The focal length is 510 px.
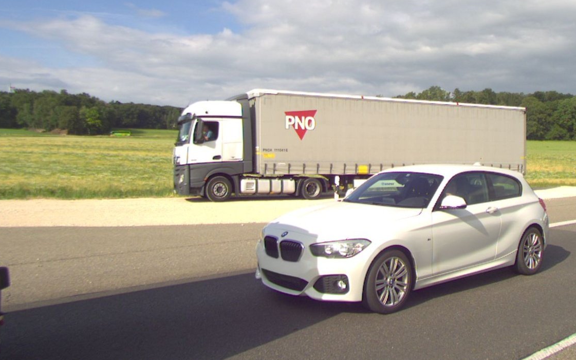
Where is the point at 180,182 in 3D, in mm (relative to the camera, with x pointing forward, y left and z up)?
(19016, 3865, -61)

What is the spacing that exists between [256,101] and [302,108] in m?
1.84

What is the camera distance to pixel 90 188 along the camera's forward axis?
29.3 metres

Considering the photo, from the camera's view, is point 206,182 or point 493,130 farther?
point 493,130

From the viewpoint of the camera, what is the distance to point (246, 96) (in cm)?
1917

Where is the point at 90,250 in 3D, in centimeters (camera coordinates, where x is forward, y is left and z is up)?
(859, 313, -108)

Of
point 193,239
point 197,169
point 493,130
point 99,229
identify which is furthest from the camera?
point 493,130

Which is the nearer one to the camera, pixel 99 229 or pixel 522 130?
pixel 99 229

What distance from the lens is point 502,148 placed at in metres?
23.4

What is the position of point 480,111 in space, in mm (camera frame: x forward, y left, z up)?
(22867, -8922, 3048)

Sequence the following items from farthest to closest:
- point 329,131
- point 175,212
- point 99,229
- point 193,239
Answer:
point 329,131 → point 175,212 → point 99,229 → point 193,239

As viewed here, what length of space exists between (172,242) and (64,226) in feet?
12.6

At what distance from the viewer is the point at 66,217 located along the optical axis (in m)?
13.9

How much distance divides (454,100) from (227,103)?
10.3 m

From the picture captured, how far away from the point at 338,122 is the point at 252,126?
3446 mm

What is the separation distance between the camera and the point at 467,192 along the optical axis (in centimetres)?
613

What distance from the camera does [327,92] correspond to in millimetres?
20203

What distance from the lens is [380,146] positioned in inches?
831

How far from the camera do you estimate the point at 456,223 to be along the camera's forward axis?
550 centimetres

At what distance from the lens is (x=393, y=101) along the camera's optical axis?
21278 millimetres

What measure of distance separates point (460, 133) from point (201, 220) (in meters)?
13.9

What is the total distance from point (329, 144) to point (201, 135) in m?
5.07

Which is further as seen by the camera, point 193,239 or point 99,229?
point 99,229
